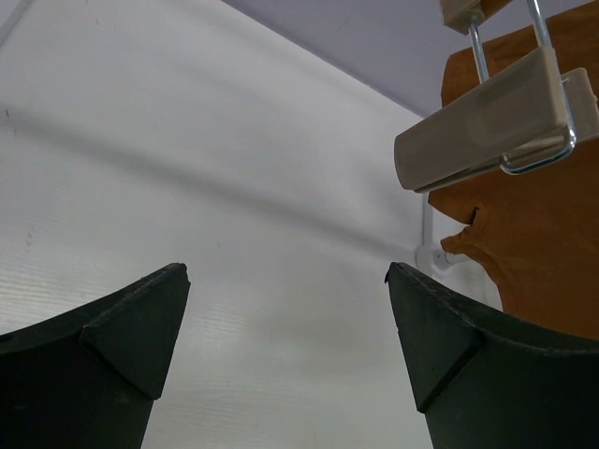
1. left or right of the gripper, the rust-brown soft fabric underwear near x=531, y=233?
right
2. Depth of the rust-brown soft fabric underwear near x=531, y=233 from the viewer in cm?
38.0 cm
